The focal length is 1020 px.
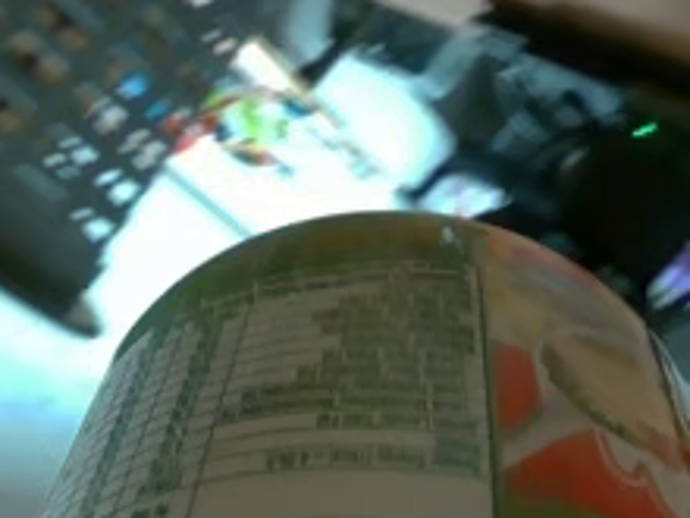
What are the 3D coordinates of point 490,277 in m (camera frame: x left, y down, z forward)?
(-0.014, 0.002, 0.097)

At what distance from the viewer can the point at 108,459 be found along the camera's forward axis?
8.7cm

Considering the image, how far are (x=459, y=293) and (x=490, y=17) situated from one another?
0.480 metres

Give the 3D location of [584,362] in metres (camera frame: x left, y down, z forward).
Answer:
(-0.022, 0.009, 0.091)

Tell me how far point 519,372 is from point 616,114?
0.402m

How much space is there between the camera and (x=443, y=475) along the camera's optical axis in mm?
75

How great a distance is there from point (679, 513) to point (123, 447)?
0.046 metres

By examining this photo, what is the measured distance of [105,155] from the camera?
482 millimetres

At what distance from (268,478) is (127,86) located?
42.5 centimetres

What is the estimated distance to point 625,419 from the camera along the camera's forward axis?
0.087m

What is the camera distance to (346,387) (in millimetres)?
83

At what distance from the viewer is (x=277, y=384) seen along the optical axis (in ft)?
0.277

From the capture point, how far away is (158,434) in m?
0.085

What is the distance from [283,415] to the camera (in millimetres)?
81

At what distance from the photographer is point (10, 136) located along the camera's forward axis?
45.2 cm

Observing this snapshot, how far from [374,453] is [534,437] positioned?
1.3 centimetres

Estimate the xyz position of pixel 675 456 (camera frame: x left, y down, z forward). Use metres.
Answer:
(-0.029, 0.017, 0.088)
